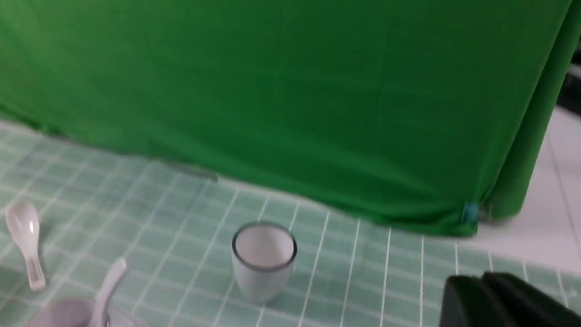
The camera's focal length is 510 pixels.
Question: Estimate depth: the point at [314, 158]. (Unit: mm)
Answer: 766 millimeters.

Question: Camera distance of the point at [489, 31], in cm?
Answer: 61.2 centimeters.

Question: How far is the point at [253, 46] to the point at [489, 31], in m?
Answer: 0.297 meters.

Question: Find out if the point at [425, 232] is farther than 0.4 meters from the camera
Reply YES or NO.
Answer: YES.

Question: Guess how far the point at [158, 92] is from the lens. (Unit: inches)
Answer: 30.4 inches.

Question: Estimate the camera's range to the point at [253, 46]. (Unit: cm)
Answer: 69.7 centimeters.

